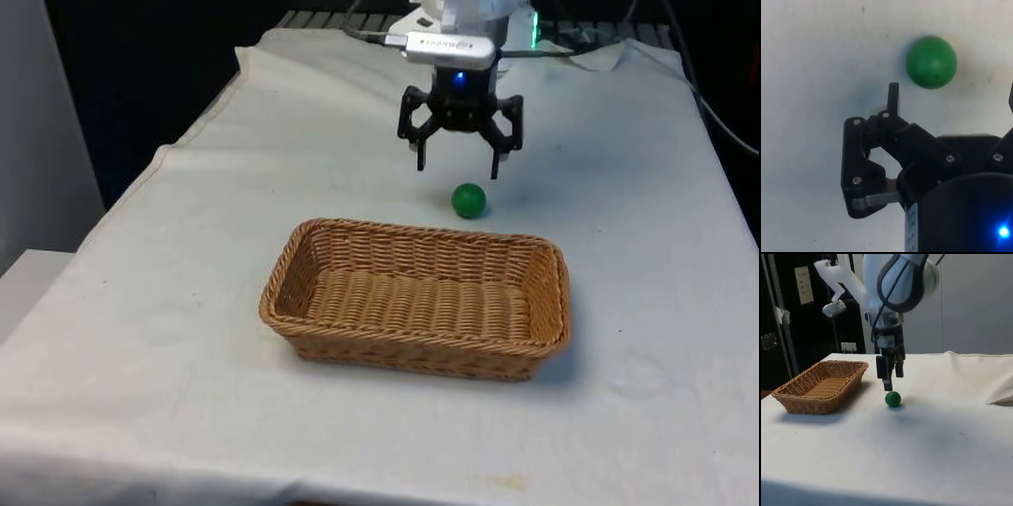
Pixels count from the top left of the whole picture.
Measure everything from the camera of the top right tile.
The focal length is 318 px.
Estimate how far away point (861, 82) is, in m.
0.310
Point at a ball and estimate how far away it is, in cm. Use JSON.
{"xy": [931, 61], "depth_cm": 26.7}
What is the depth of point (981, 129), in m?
0.356
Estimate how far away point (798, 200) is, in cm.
43.0
